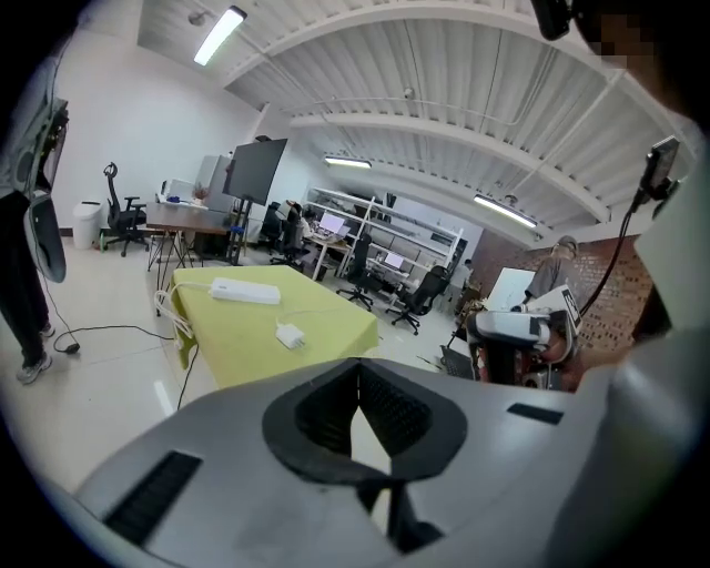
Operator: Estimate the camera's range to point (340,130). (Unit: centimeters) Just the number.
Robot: 254.6
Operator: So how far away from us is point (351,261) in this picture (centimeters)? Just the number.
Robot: 384.8
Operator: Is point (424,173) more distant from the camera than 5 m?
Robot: no
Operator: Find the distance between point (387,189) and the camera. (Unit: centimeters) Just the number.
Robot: 379.6
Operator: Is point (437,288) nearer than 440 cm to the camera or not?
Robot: yes
